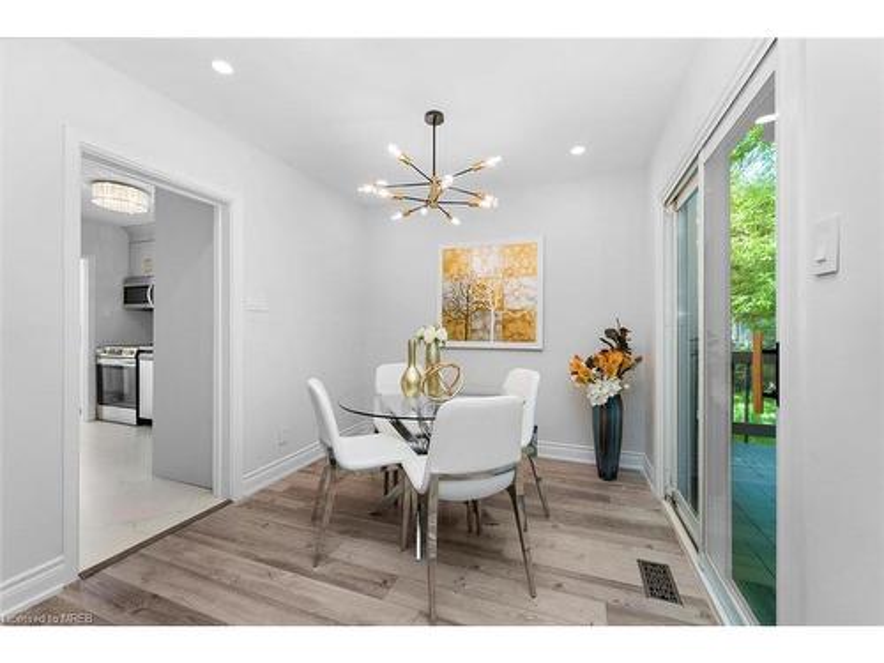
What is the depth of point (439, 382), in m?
2.416
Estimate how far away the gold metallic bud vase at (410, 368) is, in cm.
236.7
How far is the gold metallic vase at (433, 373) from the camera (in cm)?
239.1
